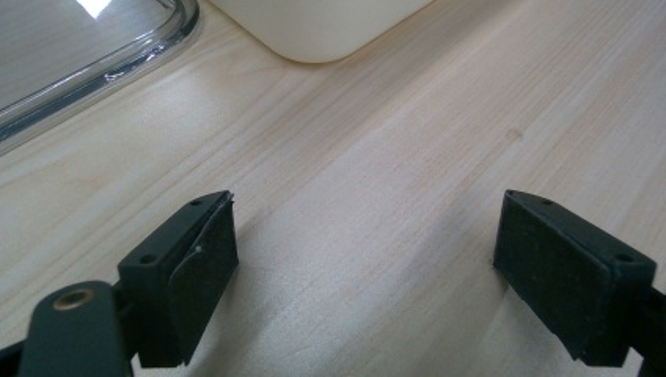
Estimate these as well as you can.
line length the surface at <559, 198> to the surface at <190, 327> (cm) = 11.6
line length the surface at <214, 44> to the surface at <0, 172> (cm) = 9.0
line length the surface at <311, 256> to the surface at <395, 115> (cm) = 6.3
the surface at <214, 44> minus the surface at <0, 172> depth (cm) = 3.2
